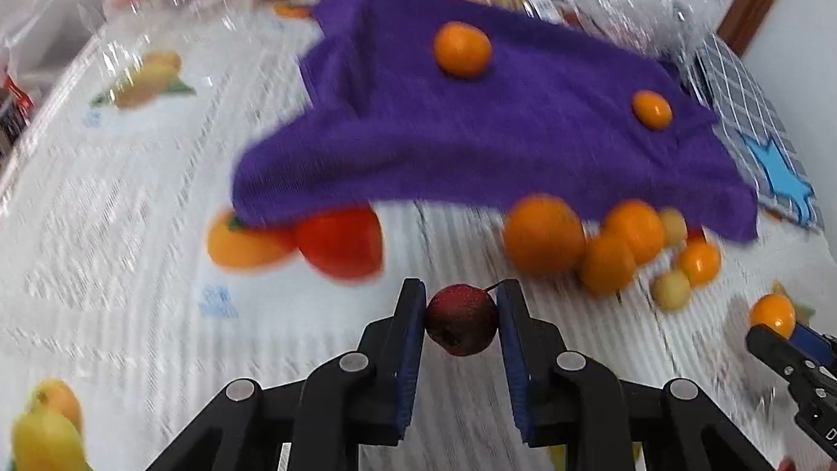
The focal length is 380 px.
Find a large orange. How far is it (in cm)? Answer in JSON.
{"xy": [543, 229], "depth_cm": 17.1}
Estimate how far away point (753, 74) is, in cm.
56.0
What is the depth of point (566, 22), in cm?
39.2
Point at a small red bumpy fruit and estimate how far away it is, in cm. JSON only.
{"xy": [461, 315], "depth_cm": 10.8}
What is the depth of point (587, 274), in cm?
17.9
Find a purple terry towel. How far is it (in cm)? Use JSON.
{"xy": [390, 127], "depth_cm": 17.2}
